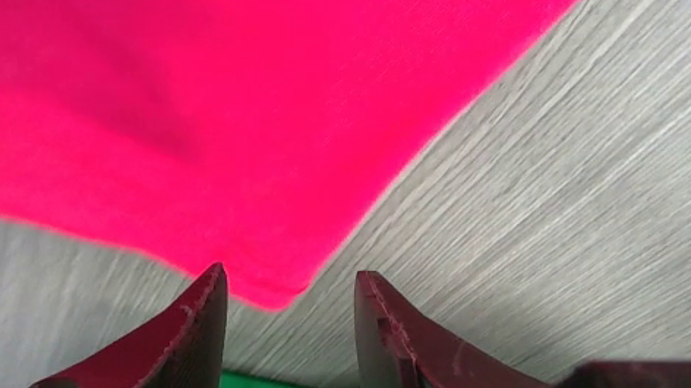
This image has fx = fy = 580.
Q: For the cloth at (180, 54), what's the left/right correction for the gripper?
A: 2.6 centimetres to the left
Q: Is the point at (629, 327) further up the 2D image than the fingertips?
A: no
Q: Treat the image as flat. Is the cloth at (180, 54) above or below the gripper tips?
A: above
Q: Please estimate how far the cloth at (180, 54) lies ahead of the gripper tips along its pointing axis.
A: approximately 3.3 centimetres
